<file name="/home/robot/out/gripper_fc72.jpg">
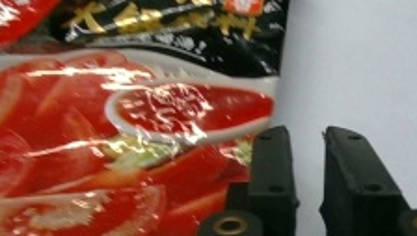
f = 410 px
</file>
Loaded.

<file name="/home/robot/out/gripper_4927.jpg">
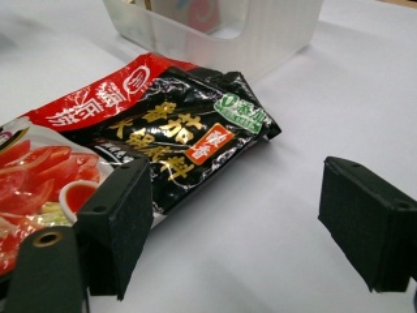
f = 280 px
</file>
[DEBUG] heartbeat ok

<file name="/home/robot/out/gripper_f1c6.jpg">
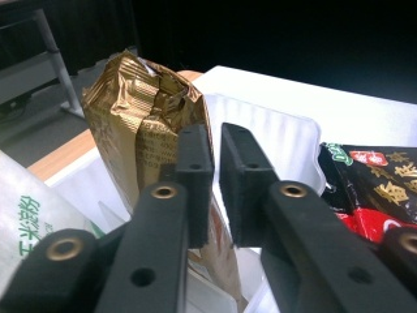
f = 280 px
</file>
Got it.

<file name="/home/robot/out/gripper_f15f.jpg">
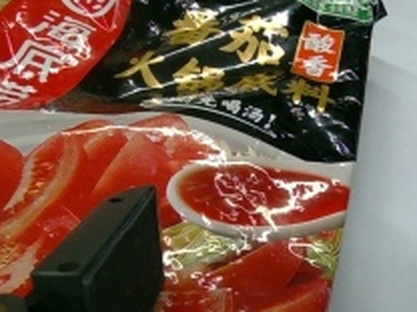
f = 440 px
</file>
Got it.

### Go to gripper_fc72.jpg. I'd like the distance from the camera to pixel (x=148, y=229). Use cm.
approx. 9.0cm

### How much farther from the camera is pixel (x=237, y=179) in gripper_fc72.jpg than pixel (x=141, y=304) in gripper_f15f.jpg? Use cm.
2.6cm

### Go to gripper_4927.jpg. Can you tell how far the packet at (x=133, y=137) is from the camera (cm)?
approx. 18.6cm

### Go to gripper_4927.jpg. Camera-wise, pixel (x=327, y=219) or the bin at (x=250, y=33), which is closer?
pixel (x=327, y=219)

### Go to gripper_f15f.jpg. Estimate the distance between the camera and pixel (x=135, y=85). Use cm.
approx. 15.5cm

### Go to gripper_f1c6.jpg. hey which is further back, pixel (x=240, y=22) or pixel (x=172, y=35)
pixel (x=172, y=35)

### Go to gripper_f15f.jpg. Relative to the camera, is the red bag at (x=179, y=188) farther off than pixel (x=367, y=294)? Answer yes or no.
no

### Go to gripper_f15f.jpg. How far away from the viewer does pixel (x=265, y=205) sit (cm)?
approx. 10.7cm

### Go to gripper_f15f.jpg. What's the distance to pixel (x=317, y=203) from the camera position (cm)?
approx. 11.0cm

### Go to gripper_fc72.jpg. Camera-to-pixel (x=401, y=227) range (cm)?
approx. 6.3cm

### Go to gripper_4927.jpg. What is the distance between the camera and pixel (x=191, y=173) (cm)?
approx. 16.4cm

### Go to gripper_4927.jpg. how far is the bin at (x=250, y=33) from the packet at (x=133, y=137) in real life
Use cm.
approx. 11.7cm

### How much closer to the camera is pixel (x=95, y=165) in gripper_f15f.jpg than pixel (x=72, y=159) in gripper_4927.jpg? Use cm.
6.1cm

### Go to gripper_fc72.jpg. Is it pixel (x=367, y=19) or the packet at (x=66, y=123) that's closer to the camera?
the packet at (x=66, y=123)

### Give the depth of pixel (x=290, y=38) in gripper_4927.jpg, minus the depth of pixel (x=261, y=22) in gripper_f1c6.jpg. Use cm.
-82.6cm

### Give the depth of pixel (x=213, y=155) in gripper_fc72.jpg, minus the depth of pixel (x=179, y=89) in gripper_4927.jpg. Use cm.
-10.0cm

